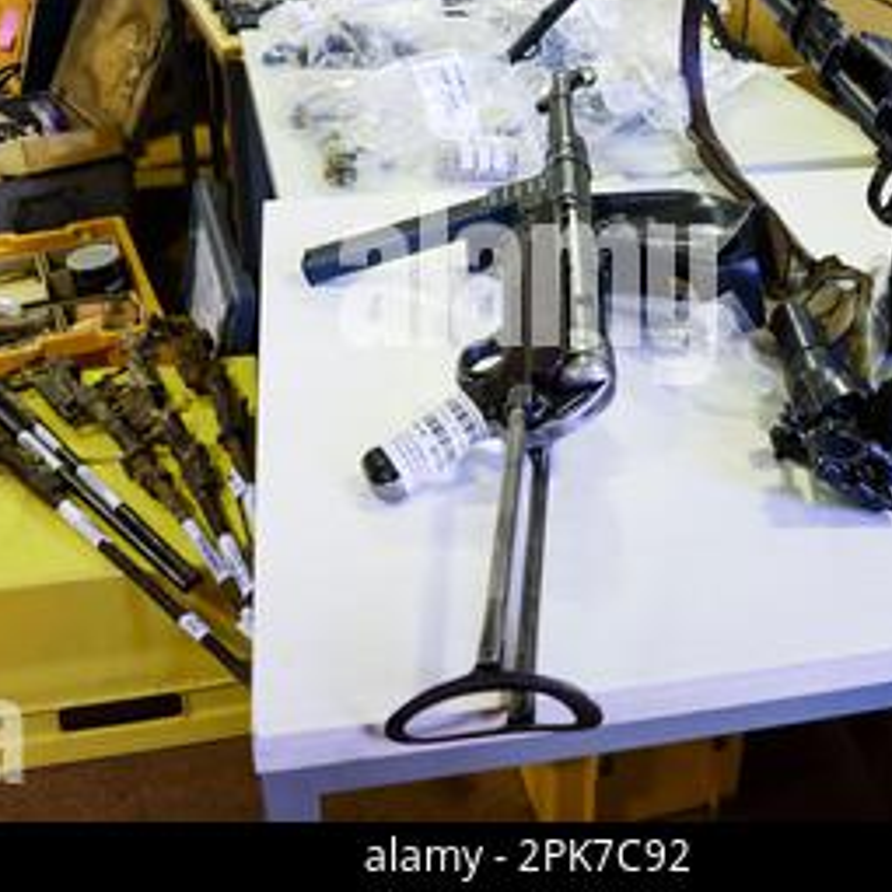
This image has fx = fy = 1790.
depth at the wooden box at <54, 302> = 266.7 centimeters
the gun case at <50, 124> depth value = 311.0 centimeters
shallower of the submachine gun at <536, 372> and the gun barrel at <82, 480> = The submachine gun
